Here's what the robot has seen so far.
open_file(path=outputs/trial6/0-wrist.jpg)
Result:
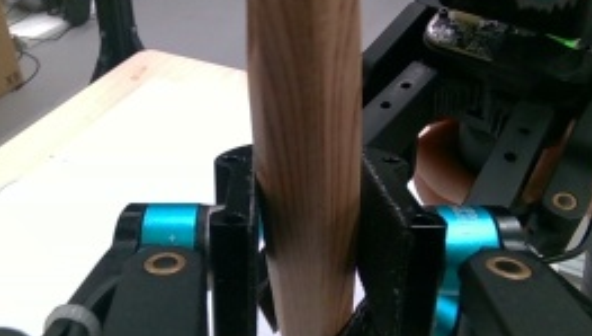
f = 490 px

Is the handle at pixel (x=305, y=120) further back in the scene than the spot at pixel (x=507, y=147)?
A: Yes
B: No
B
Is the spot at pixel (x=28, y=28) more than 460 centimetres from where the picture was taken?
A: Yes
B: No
B
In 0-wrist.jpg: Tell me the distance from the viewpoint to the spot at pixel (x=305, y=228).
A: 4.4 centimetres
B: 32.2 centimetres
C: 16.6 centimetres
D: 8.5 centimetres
D
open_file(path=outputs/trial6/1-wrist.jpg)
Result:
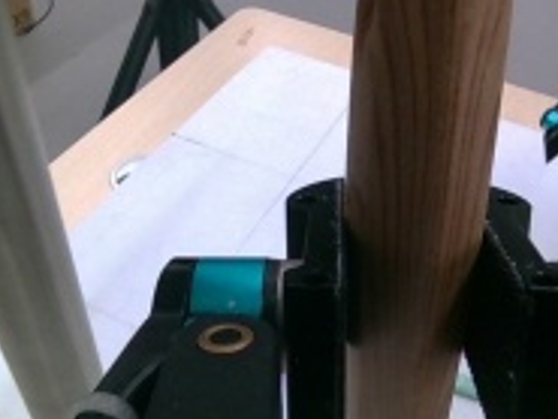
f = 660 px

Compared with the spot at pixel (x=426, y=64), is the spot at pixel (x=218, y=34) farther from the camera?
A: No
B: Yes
B
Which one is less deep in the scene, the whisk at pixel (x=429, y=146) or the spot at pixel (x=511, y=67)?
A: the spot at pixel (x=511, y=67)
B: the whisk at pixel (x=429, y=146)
B
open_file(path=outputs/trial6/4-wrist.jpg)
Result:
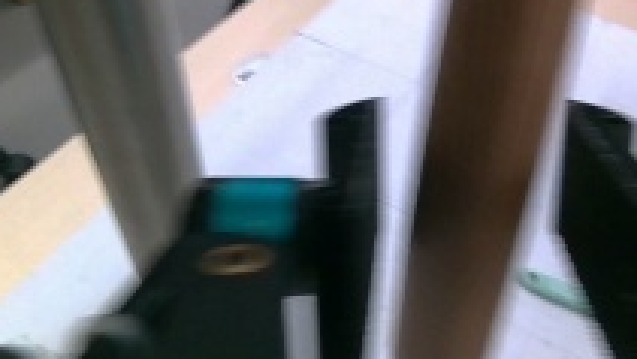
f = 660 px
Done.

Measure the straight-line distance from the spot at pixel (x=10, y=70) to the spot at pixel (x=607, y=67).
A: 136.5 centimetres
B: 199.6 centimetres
A
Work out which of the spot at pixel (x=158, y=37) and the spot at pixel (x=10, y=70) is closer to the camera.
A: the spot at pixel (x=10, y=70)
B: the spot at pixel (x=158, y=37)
B
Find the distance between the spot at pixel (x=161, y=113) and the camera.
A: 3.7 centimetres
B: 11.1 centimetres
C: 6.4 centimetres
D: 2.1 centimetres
B
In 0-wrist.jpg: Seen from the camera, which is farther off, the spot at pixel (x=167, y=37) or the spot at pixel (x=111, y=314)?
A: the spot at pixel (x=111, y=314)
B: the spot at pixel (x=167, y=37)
B
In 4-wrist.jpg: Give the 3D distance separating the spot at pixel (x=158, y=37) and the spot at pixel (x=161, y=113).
1.4 centimetres
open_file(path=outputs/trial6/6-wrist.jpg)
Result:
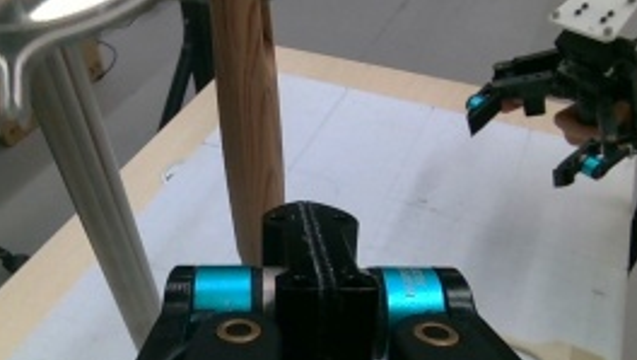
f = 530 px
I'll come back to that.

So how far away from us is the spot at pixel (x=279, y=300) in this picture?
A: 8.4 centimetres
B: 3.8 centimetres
A
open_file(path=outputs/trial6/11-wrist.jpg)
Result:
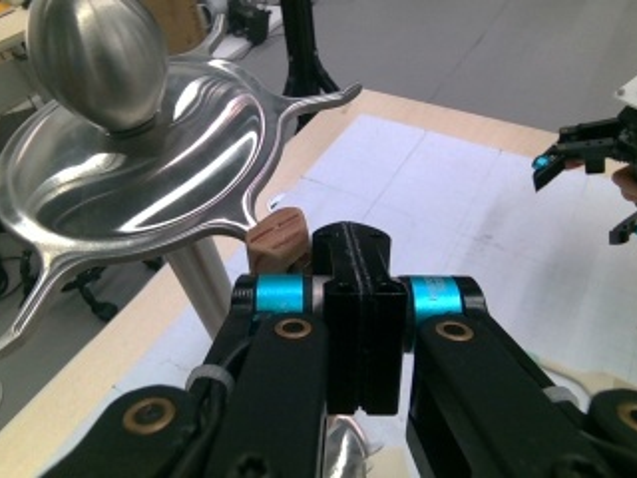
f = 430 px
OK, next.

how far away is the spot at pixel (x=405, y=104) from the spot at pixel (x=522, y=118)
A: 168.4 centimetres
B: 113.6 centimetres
B
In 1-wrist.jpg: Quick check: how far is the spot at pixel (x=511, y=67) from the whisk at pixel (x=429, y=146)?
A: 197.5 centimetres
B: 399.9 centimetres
A
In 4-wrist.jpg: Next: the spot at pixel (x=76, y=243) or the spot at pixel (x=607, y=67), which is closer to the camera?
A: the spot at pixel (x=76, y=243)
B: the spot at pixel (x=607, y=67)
A
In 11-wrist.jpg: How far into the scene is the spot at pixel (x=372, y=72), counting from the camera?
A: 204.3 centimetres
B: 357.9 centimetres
A
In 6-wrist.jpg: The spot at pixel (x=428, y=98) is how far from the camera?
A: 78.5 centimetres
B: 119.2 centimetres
A
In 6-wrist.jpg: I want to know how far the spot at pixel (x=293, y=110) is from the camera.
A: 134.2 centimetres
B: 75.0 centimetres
B
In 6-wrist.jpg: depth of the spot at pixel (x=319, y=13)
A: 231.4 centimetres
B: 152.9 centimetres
A
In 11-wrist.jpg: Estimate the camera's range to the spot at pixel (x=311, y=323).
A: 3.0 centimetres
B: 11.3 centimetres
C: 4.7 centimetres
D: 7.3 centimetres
D
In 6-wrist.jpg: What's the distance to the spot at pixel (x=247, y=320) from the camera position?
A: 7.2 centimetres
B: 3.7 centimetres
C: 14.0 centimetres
A
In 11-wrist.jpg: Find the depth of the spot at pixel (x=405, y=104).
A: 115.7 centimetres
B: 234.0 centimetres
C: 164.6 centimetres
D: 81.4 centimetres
D
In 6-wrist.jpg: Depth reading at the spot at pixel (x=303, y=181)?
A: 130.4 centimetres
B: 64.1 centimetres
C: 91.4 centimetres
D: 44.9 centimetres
B
